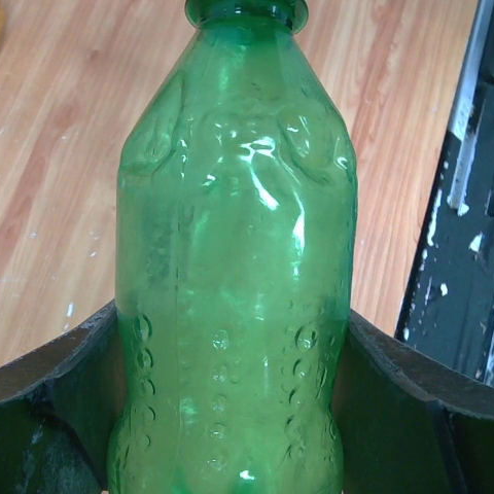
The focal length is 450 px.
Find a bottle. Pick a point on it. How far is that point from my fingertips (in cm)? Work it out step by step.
Where the fingertips would meet: at (230, 303), depth ~ 14.9 cm
Bottle: at (235, 247), depth ~ 8.7 cm
Ahead = object depth - fingertip depth = 8.7 - 14.9 = -6.2 cm
Right of the fingertips ~ 0.2 cm
Down from the fingertips ~ -1.8 cm
Straight-line distance = sqrt(ahead**2 + right**2 + down**2) = sqrt((-6.2)**2 + 0.2**2 + (-1.8)**2) = 6.5 cm
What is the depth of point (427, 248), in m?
0.318
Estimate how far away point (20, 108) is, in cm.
29.8
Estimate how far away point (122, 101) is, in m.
0.307
